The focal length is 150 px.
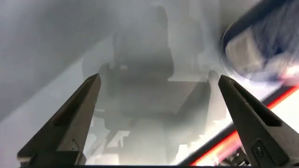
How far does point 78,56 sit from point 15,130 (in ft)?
0.318

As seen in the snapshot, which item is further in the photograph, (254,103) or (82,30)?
(82,30)

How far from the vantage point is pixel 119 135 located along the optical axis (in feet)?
0.466

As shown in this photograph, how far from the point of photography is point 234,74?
5.38 inches

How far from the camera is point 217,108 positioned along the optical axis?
0.136 meters

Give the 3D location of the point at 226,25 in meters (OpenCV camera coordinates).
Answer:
(0.070, -0.055, 0.138)

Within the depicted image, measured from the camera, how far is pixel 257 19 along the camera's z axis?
0.090m

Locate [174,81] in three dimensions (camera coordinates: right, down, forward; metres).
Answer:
(0.023, -0.005, 0.140)

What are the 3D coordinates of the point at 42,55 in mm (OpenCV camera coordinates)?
(-107, -31, 153)

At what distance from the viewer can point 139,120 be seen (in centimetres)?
14.1

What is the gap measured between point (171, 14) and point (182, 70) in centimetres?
5.4

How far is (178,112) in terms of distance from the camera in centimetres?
13.8

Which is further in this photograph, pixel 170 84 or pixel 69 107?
pixel 170 84

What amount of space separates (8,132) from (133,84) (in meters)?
0.135

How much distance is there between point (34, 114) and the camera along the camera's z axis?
0.494 feet

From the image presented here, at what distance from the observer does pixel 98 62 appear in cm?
14.7

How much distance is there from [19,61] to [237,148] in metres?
0.231

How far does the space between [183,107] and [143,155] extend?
0.056 m

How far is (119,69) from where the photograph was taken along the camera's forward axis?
14.5 cm

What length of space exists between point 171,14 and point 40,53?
0.136m

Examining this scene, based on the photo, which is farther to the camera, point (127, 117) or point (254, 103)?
point (127, 117)
